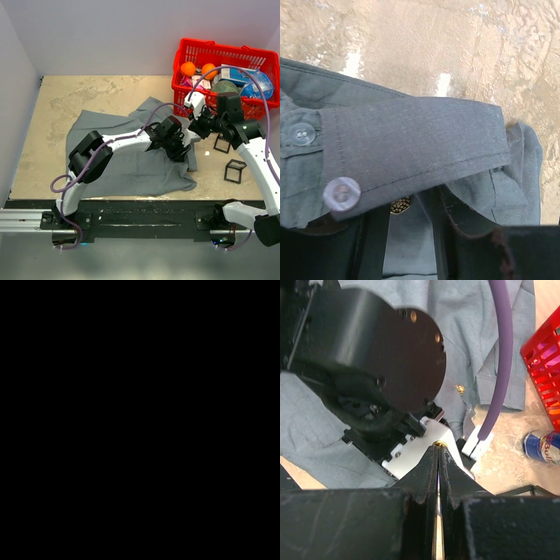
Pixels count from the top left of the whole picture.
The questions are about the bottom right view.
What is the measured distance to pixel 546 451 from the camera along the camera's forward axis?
0.31m

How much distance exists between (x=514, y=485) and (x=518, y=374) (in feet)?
0.64

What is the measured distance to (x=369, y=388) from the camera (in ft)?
0.41

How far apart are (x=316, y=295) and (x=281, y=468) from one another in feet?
1.08

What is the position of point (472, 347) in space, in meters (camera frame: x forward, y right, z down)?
(0.359, 0.083, -0.115)

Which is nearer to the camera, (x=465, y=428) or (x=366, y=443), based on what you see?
(x=366, y=443)

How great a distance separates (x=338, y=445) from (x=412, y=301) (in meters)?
0.23

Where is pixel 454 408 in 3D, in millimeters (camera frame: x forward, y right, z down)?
(329, 49, -16)

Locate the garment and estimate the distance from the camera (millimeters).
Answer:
[302, 431], 363 millimeters

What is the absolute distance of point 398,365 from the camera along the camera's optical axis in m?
0.12

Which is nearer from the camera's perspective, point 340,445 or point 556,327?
point 556,327

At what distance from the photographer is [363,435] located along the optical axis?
0.22 meters

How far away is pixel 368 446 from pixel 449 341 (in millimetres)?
232

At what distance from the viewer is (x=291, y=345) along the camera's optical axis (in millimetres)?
132

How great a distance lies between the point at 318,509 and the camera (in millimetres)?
33

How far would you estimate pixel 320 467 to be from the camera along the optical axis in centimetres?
35.6

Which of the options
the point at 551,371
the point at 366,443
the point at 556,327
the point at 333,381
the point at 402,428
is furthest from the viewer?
the point at 551,371

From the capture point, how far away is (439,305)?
14.63 inches
